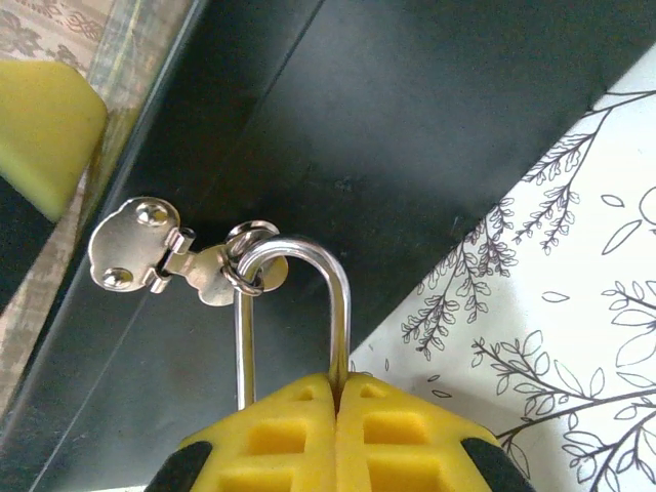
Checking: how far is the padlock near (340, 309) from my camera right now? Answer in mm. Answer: 89 millimetres
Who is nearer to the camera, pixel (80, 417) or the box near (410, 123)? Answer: The box near (410, 123)
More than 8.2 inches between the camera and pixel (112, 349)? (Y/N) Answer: N
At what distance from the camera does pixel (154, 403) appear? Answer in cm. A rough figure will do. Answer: 12 centimetres
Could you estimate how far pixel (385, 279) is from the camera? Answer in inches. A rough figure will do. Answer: 4 inches
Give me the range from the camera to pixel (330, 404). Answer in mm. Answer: 76 millimetres
